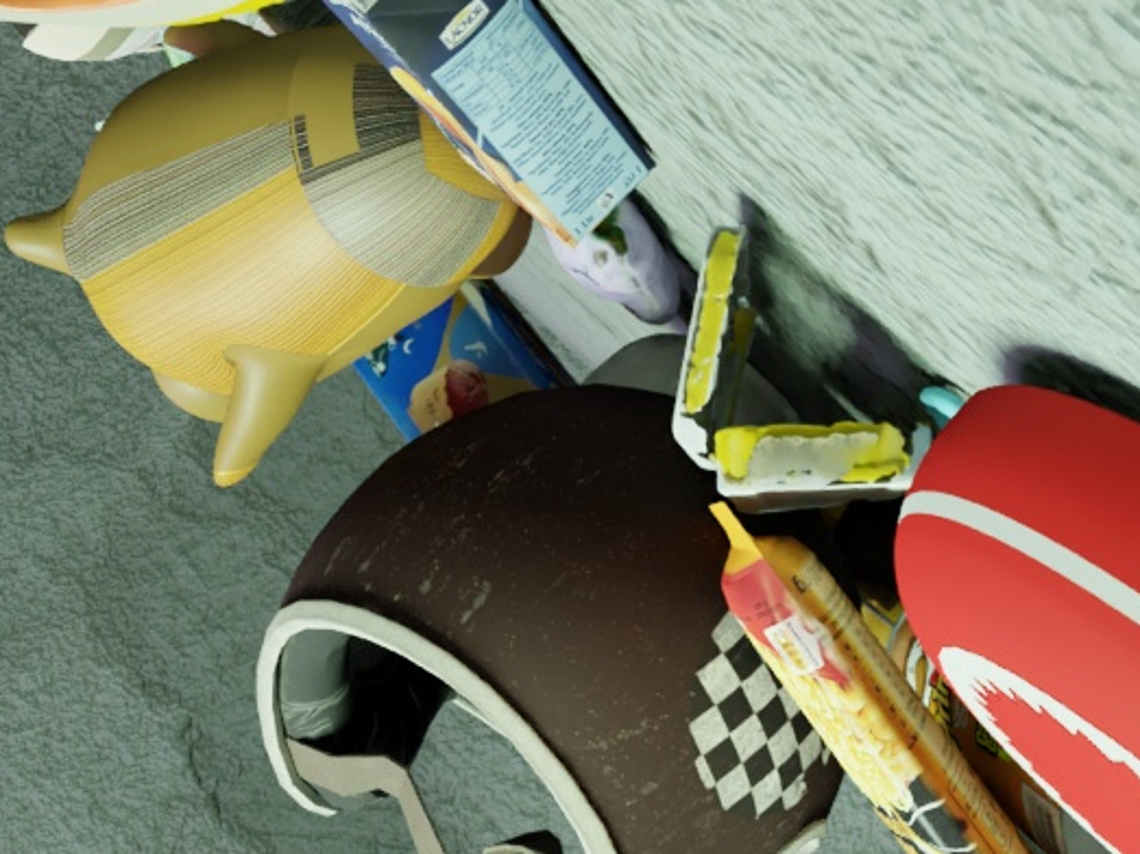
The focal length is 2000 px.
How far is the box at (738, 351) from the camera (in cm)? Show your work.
Edge pixels: (707, 254), (908, 491)
Physical size ≈ 9.9 cm
Size in the image = √((908 − 707)² + (491 − 254)²) = 311 px
Depth = focal length × physical size / size in the image = 2000 × 9.9 / 311 = 63.7 cm
